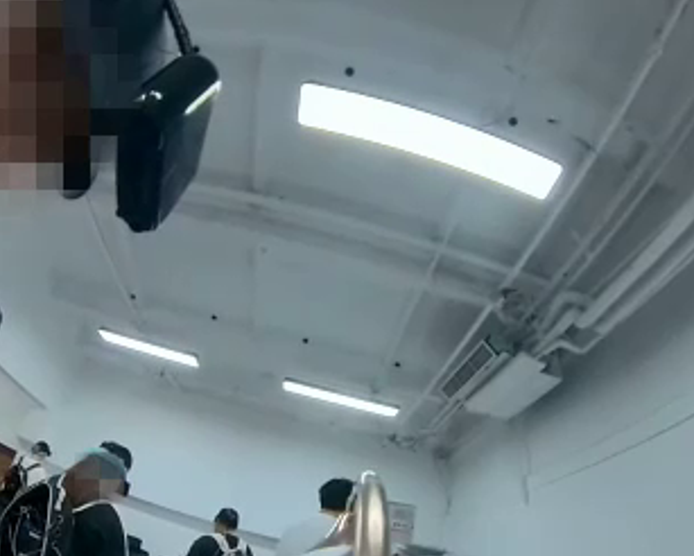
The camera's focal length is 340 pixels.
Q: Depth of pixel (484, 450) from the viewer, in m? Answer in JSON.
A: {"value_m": 3.274}
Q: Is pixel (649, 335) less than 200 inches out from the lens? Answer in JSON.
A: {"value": true}
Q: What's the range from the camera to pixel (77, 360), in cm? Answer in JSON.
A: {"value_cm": 419.5}
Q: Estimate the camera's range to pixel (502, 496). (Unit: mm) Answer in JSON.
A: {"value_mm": 2595}
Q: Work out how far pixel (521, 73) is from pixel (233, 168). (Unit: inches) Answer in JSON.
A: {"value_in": 76.6}
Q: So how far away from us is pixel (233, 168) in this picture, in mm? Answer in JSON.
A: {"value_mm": 2513}
